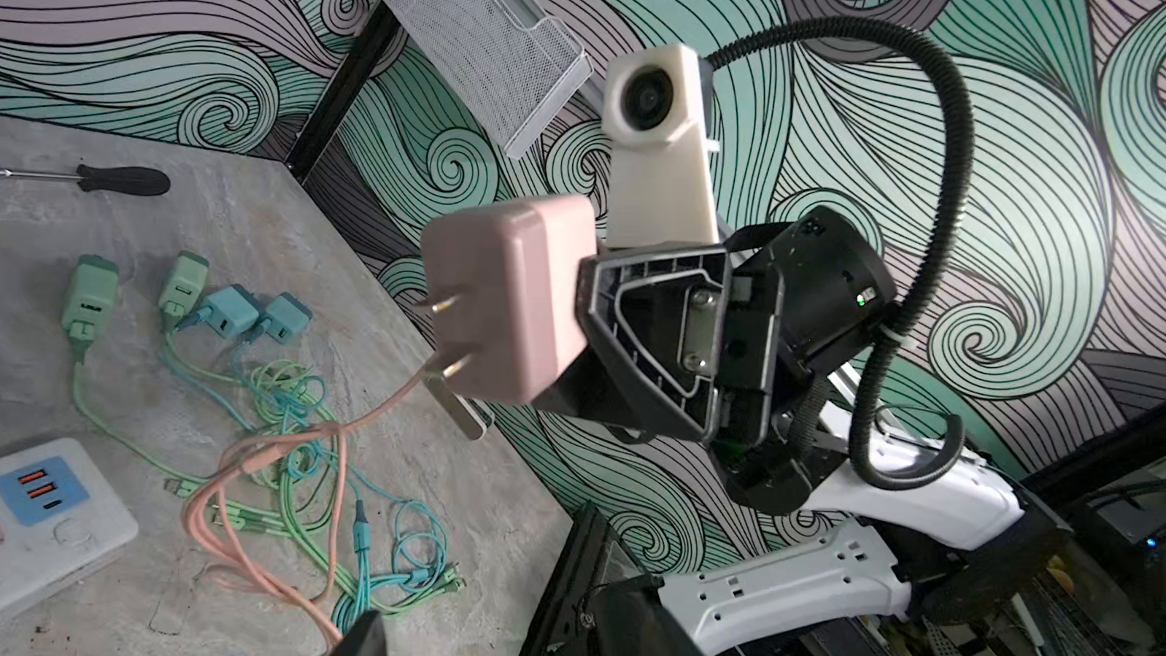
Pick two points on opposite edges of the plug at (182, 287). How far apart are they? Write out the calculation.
Actual size ≈ 6.8 cm
Endpoints: (164, 325), (198, 256)
Size in the image = √((198 − 164)² + (325 − 256)²) = 77 px
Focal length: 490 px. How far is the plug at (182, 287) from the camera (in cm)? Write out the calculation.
Distance = focal length × actual size ÷ size in the image = 490 × 6.8 ÷ 77 = 43.3 cm
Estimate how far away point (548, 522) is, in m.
0.69
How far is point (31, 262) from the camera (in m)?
0.41
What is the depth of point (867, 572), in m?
0.40
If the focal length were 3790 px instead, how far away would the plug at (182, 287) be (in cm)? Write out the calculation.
Distance = focal length × actual size ÷ size in the image = 3790 × 6.8 ÷ 77 = 334.7 cm
